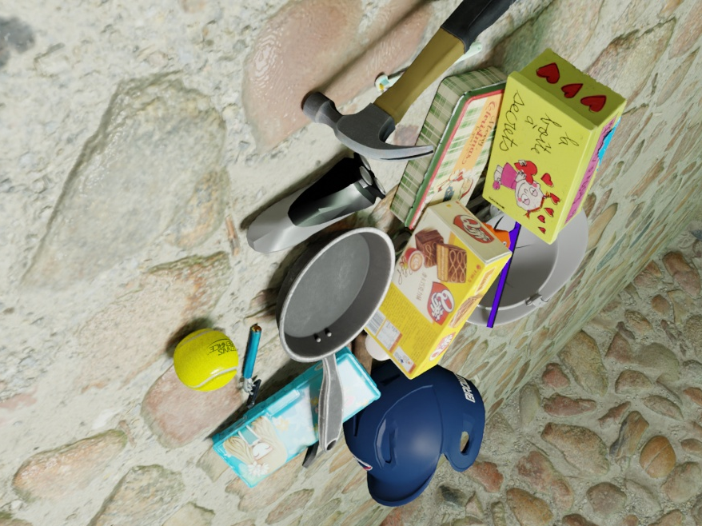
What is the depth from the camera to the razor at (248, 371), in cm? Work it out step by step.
Edge pixels: (252, 325), (250, 408)
Physical size parallel to the image plane: about 10.4 cm
Size in pixels = sqrt((252 - 250)^2 + (408 - 325)^2) = 83 px
Focal length: about 730 px
Distance = focal length * physical size / size in pixels = 730 * 10.4 / 83 = 91.5 cm
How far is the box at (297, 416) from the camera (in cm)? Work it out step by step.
Edge pixels: (227, 465), (364, 368)
Physical size parallel to the image plane: about 24.5 cm
Size in pixels = sqrt((364 - 227)^2 + (465 - 368)^2) = 168 px
Distance = focal length * physical size / size in pixels = 730 * 24.5 / 168 = 106.5 cm
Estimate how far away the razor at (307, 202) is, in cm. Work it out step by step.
Edge pixels: (247, 240), (373, 172)
Physical size parallel to the image plane: about 14.5 cm
Size in pixels = sqrt((373 - 247)^2 + (240 - 172)^2) = 143 px
Distance = focal length * physical size / size in pixels = 730 * 14.5 / 143 = 74.0 cm
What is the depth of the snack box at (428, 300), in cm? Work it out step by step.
Edge pixels: (476, 216), (383, 360)
Physical size parallel to the image plane: about 22.7 cm
Size in pixels = sqrt((476 - 383)^2 + (360 - 216)^2) = 171 px
Distance = focal length * physical size / size in pixels = 730 * 22.7 / 171 = 96.9 cm
